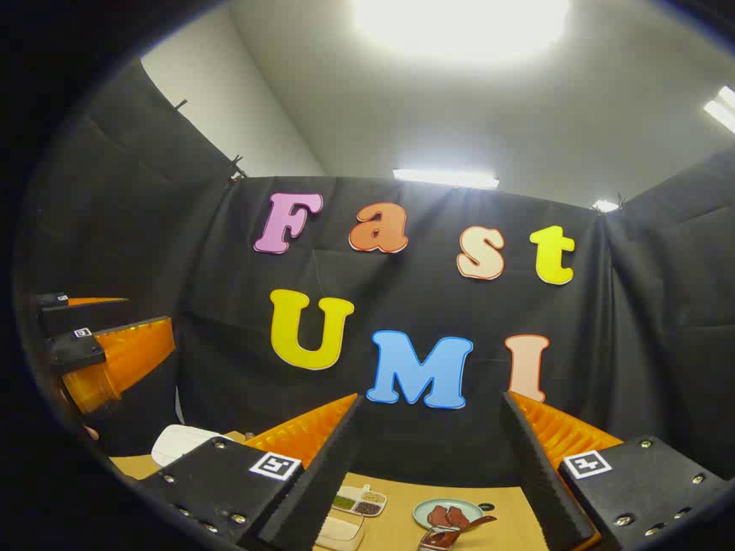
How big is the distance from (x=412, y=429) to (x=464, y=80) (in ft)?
8.456

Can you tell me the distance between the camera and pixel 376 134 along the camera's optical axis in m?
2.540

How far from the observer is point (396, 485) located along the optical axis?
69.2 cm

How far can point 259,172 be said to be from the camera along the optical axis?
2377 millimetres

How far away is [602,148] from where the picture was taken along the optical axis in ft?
5.228

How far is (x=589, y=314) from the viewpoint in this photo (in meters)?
0.797

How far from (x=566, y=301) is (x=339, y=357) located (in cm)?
89.7

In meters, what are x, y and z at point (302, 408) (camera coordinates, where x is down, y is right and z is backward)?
(0.561, -0.278, -0.919)

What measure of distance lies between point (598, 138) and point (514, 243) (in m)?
2.001

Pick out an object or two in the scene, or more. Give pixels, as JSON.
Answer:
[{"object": "wooden table", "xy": [508, 541]}, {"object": "chopstick holder", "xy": [438, 542]}]

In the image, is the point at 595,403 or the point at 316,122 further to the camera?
the point at 316,122

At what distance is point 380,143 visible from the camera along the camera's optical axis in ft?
8.740

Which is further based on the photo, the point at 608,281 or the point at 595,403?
the point at 608,281

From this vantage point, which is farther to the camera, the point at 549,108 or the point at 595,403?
the point at 549,108

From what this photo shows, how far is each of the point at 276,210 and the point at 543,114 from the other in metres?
2.241

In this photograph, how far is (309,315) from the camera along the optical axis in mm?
1005

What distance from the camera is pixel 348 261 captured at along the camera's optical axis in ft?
3.453

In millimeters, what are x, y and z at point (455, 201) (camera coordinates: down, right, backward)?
(-361, 363, -1093)
